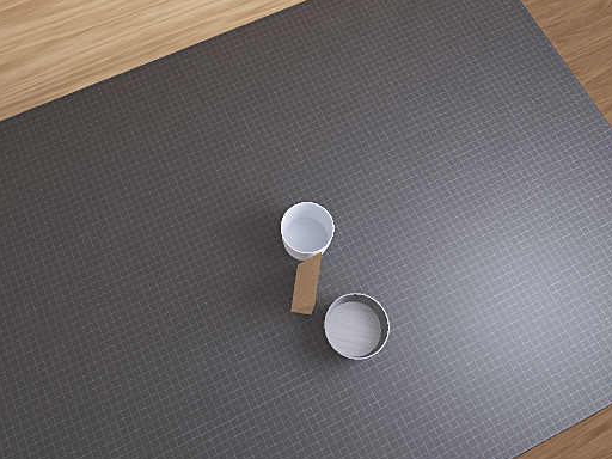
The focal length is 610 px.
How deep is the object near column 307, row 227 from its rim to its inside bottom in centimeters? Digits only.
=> 7.7
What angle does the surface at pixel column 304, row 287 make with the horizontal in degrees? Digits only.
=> 74
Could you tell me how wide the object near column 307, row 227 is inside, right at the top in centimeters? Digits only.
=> 9.7
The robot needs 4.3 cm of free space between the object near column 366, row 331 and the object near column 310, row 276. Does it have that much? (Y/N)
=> N
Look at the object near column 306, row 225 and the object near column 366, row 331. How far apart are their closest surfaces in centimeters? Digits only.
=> 9.1
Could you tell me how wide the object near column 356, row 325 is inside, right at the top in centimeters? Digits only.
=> 11.5
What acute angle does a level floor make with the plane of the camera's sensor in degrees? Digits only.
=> 16
